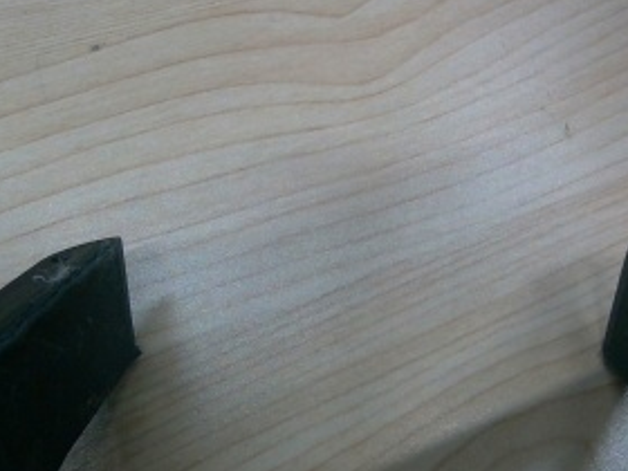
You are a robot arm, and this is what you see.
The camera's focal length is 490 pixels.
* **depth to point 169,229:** 10.8 cm
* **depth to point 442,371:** 9.4 cm
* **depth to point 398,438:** 8.8 cm
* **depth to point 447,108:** 12.1 cm
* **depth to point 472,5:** 13.7 cm
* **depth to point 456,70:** 12.7 cm
